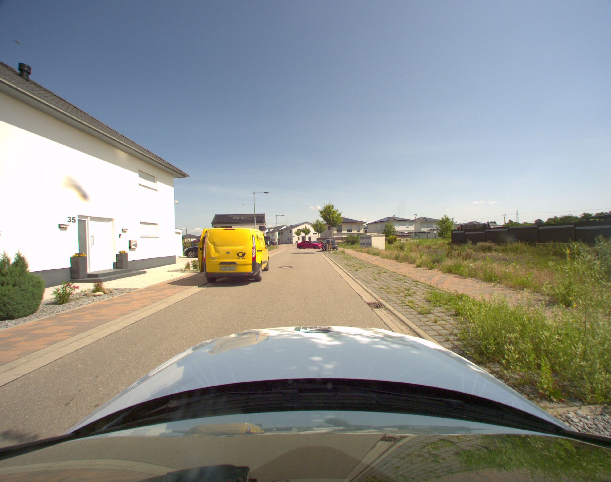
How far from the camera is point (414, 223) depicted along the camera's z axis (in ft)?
231

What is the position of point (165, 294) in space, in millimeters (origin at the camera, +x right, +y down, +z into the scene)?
(-4187, 1556, 6623)

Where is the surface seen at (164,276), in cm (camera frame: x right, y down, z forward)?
(-620, 155, 973)

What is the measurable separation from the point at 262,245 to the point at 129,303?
4.59m

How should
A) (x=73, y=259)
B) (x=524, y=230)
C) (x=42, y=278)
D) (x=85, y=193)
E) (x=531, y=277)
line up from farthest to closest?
(x=524, y=230)
(x=85, y=193)
(x=73, y=259)
(x=531, y=277)
(x=42, y=278)

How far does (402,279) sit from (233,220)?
58.5m

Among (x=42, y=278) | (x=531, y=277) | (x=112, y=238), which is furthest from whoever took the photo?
(x=112, y=238)

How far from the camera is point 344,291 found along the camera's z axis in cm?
681

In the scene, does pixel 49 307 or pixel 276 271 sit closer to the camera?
pixel 49 307

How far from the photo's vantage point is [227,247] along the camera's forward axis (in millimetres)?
7754

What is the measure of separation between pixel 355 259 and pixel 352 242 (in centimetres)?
2748

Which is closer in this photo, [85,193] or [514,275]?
[514,275]

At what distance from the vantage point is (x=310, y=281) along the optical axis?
27.5 ft

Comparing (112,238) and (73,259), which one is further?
(112,238)

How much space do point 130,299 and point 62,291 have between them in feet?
5.30

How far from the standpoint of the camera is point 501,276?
6.42 m

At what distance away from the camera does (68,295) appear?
5876 mm

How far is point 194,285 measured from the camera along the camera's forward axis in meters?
7.84

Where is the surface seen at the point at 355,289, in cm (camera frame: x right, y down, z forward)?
(138, 151, 699)

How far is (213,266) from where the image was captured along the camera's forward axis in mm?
7723

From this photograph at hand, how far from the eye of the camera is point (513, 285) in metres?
6.08

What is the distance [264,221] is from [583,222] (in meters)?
55.6

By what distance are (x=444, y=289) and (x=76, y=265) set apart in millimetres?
12230
